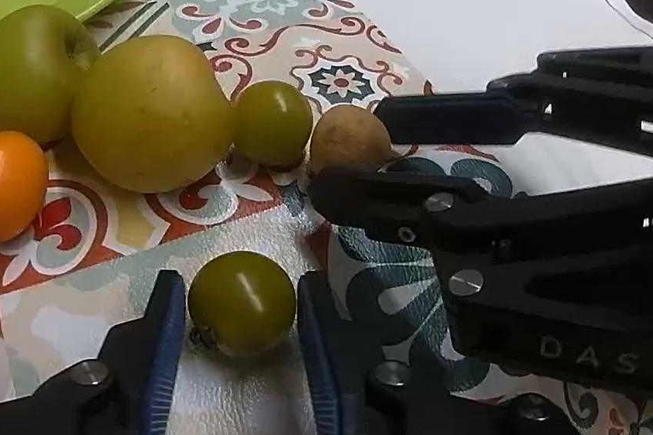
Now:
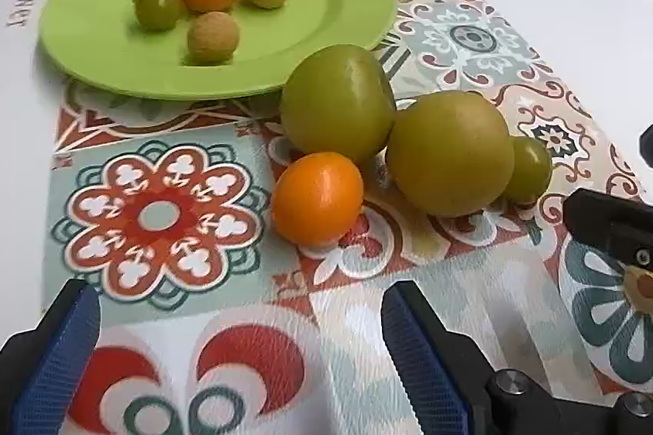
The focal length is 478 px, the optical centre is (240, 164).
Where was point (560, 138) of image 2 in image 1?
[349, 80]
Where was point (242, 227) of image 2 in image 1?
out of view
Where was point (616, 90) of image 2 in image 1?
[440, 20]
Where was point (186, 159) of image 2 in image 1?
out of view
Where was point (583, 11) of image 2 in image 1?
out of view
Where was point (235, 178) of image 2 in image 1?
out of view
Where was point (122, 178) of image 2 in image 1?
out of view
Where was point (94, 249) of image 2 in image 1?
out of view
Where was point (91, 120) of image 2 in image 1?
out of view
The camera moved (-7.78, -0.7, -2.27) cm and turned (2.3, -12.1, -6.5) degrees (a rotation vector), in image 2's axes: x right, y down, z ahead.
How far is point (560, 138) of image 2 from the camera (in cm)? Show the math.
In image 1: (349, 80)
Lens distortion: too large to triangulate
Depth by eye ≈ 21.3 cm
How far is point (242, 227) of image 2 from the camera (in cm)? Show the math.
In image 1: out of view, so can't triangulate
Depth by eye ≈ 18.9 cm
